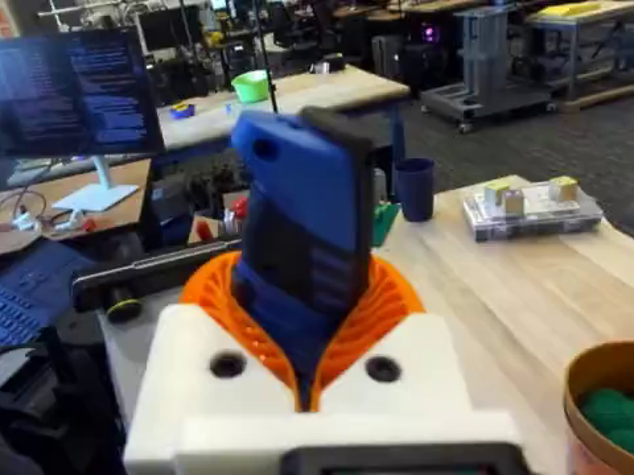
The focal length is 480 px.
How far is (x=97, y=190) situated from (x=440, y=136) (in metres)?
2.936

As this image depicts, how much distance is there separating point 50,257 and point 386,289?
1.034 meters

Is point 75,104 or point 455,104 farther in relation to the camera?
point 455,104

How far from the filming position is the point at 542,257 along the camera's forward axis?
0.764 m

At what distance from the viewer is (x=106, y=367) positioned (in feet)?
0.920

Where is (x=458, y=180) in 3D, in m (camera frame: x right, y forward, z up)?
(0.913, 3.175, 0.373)

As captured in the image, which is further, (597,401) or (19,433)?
(597,401)

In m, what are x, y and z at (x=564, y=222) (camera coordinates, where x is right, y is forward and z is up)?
(0.400, 0.805, 0.025)

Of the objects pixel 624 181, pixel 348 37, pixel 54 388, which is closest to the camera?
pixel 54 388

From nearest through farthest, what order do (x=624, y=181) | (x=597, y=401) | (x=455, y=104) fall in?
(x=597, y=401) < (x=624, y=181) < (x=455, y=104)

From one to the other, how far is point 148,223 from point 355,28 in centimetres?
429.4

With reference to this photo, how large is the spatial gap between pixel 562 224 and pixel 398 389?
0.796 metres

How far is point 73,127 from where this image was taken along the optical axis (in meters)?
1.454

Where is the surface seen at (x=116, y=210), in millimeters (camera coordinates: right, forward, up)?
(-641, 1512, 87)

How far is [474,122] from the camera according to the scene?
13.218 feet

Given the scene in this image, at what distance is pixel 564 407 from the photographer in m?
0.420

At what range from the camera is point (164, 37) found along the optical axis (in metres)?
4.405

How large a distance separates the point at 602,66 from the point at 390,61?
1.901 m

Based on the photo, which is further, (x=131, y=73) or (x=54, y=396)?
(x=131, y=73)

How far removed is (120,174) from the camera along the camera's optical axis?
1801 millimetres

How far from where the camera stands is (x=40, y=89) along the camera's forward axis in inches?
55.19

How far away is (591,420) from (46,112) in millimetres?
1563

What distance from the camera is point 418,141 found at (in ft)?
12.830
